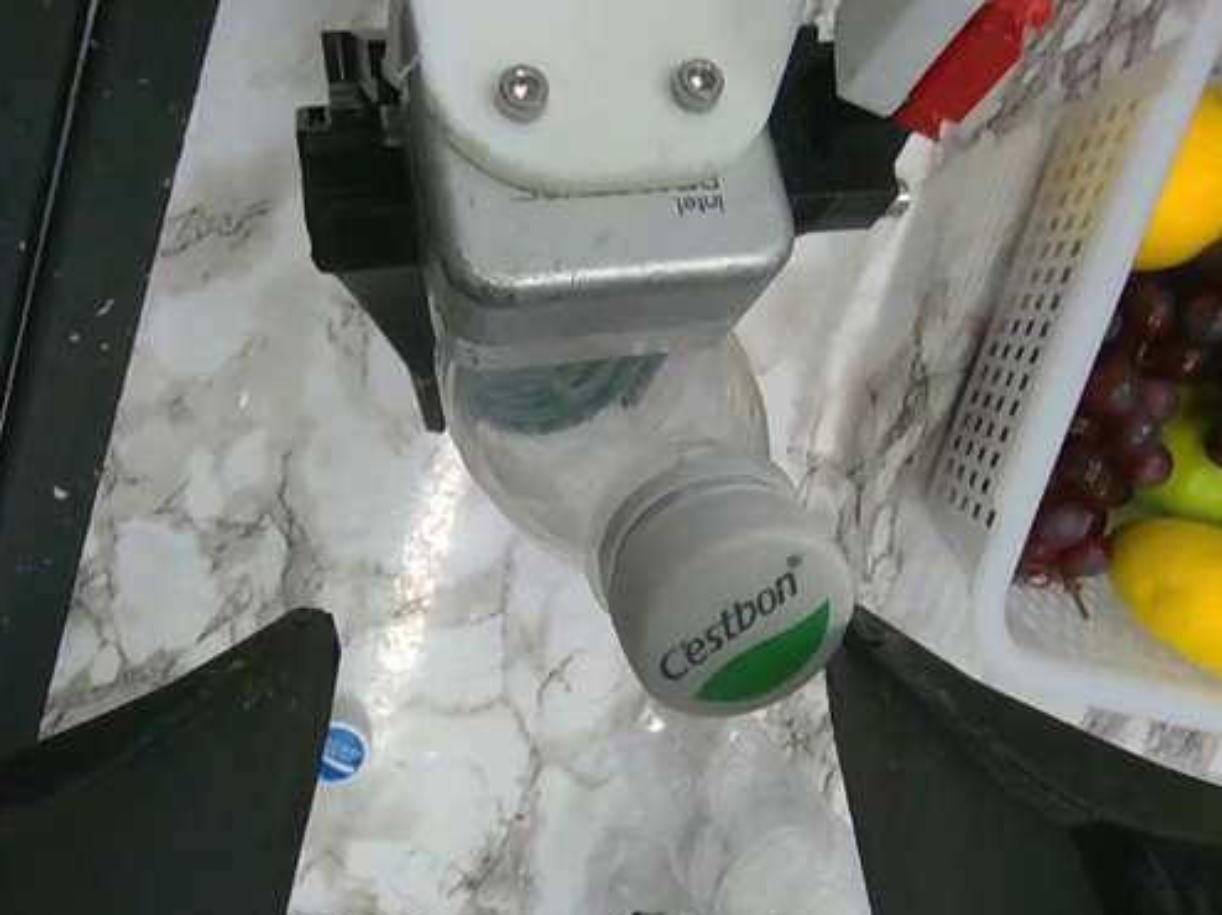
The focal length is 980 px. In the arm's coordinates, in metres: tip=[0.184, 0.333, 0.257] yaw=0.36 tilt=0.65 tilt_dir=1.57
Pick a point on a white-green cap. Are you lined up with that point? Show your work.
White-green cap: at (726, 609)
Spot straight below the gripper: (575, 628)
Offset right in the picture ≈ 0.013 m
Offset up in the picture ≈ 0.012 m
Picture right, in the arm's axes = (cos(yaw), sin(yaw)) = (cos(0.36), sin(0.36)) = (0.936, 0.352)
Picture up, in the arm's axes = (-sin(yaw), cos(yaw)) = (-0.352, 0.936)
Move = offset right · picture right + offset up · picture up = 0.013 · (0.936, 0.352) + 0.012 · (-0.352, 0.936) = (0.008, 0.016) m
Target = tip + move = (0.184, 0.333) + (0.008, 0.016) = (0.192, 0.349) m
Distance to move = √(0.008² + 0.016²) = 0.018 m
Lined up (within 0.02 m)? 0.018 < 0.02, so yes
